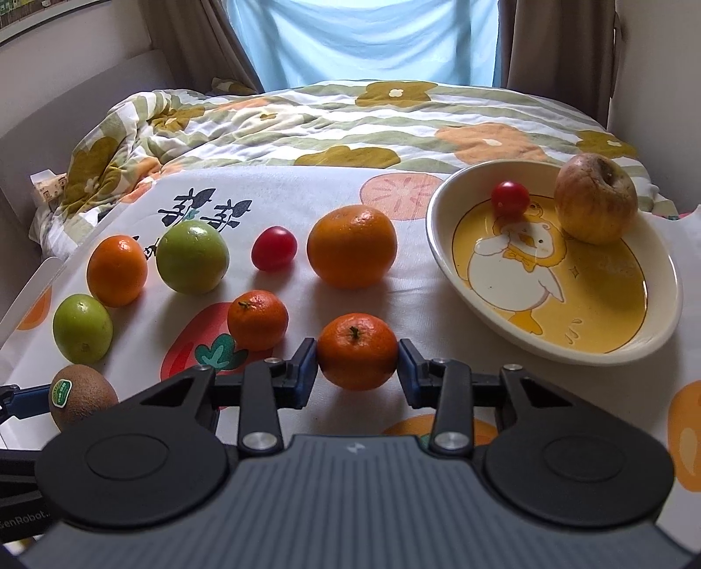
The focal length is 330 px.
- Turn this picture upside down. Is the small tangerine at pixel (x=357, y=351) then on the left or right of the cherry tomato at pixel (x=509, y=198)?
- Right
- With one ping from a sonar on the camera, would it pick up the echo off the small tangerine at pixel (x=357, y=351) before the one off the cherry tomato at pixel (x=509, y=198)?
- Yes
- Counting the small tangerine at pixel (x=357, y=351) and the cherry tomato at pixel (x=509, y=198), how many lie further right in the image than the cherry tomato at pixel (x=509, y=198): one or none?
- None
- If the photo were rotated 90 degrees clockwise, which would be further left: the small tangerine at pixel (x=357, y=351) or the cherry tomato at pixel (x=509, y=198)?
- The small tangerine
